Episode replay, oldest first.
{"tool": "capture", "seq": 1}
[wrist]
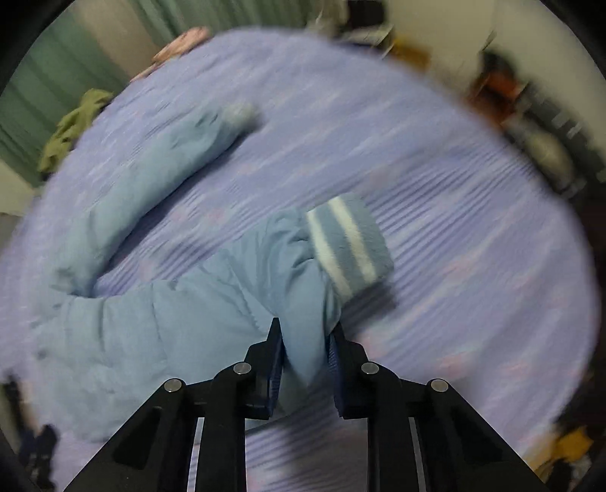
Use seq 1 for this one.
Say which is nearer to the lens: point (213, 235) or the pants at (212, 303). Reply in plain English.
The pants at (212, 303), by the look of it.
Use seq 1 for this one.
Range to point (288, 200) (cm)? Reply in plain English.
Looks like 18.0 cm.
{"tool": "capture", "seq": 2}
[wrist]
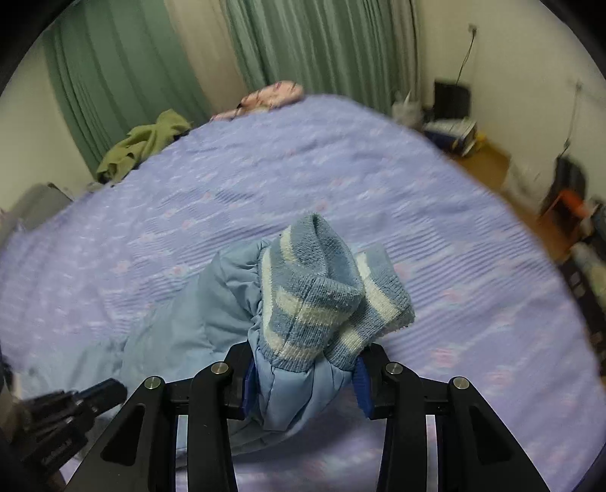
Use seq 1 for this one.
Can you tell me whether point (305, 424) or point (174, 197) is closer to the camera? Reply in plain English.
That's point (305, 424).
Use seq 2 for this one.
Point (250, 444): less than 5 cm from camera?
No
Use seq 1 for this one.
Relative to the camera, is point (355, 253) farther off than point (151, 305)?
No
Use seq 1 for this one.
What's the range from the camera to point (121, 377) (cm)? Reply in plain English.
Close to 12.8 cm.
